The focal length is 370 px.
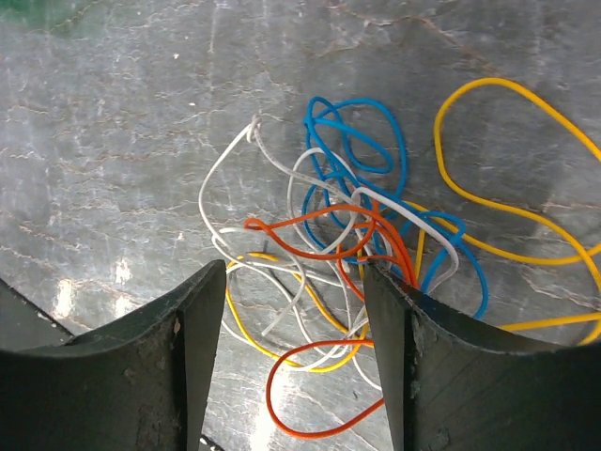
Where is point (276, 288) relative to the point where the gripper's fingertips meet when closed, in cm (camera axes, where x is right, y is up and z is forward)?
(-0.9, -1.4, 3.7)

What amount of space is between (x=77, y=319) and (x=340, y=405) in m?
0.212

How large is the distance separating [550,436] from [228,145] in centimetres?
16.6

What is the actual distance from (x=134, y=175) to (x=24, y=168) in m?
0.118

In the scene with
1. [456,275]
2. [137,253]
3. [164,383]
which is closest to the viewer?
[164,383]

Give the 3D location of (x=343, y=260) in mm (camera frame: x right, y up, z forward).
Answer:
(19, -15, 158)

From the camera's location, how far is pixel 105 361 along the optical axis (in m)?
0.057

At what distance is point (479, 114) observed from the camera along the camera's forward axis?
5.17 inches

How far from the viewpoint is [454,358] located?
0.066 metres

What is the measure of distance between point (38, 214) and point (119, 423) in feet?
0.885

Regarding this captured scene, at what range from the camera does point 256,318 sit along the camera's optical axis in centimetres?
19.6

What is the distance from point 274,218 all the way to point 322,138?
0.148 ft

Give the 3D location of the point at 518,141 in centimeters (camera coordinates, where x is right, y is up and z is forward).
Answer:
(7.7, 3.0, 12.7)

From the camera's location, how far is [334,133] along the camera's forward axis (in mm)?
157

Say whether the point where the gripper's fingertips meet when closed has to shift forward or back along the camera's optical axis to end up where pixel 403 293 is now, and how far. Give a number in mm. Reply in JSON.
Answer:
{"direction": "back", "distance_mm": 43}

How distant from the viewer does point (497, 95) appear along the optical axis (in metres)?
0.128

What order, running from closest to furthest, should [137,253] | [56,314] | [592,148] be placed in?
[592,148]
[137,253]
[56,314]

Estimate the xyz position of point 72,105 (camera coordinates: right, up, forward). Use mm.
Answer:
(-144, 77, 231)

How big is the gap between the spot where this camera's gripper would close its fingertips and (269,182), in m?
0.049

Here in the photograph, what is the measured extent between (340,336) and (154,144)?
0.145 meters

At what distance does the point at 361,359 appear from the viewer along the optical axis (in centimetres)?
17.2

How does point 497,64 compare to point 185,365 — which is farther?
point 497,64

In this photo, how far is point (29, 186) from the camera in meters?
0.271

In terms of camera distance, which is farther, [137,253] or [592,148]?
[137,253]

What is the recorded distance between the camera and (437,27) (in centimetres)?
13.2

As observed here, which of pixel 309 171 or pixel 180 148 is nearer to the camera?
pixel 309 171

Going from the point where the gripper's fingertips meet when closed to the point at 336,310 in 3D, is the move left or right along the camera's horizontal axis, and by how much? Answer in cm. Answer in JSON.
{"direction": "right", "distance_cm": 2.0}
